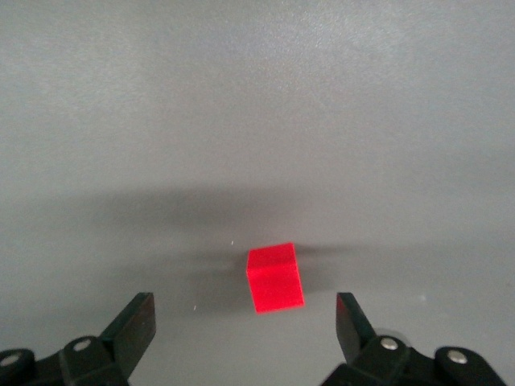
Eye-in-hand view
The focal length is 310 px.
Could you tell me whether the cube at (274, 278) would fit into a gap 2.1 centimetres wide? No.
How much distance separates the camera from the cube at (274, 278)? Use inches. Approx. 8.1 inches.
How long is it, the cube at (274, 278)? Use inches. Approx. 1.9 inches.
